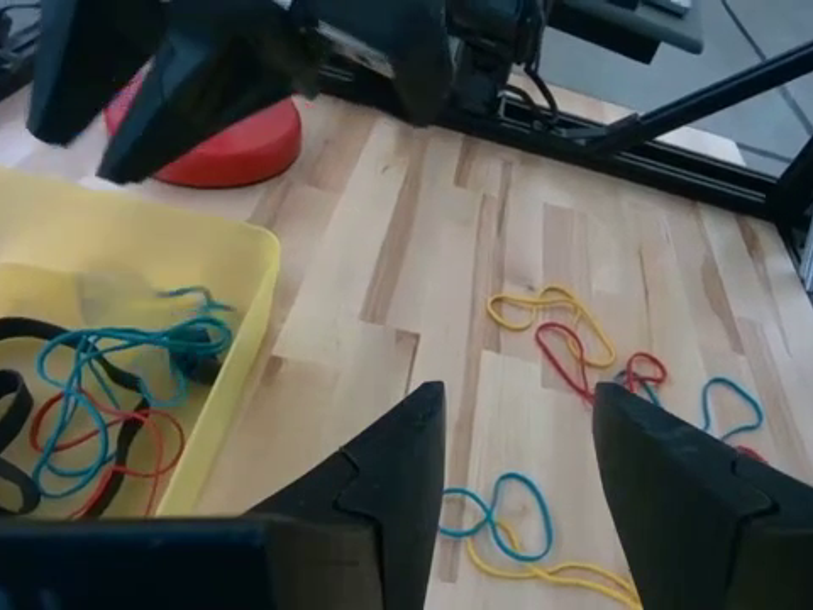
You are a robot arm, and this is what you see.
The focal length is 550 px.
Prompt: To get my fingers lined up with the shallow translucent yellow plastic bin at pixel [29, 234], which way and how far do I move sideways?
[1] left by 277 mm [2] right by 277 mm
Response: [1]

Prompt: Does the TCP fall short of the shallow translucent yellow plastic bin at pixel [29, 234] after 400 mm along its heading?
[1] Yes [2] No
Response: [2]

